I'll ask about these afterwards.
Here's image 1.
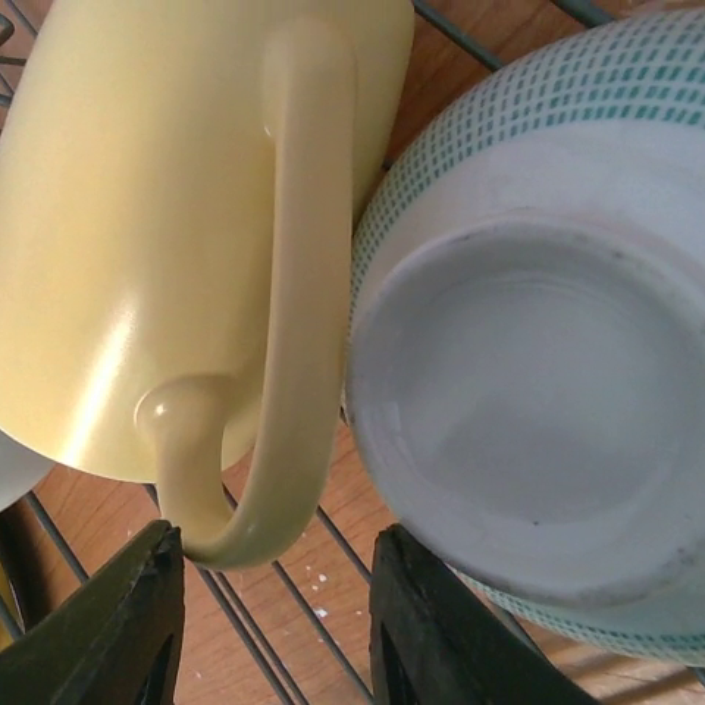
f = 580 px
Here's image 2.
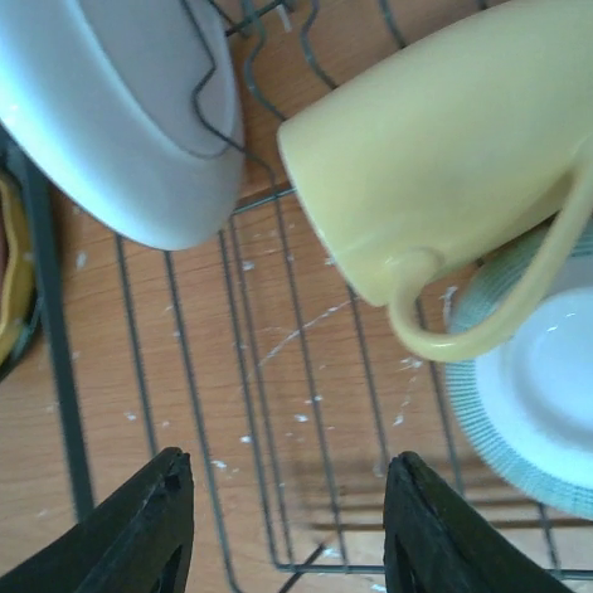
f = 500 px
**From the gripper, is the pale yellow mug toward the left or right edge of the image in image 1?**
left

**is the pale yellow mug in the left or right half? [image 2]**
right

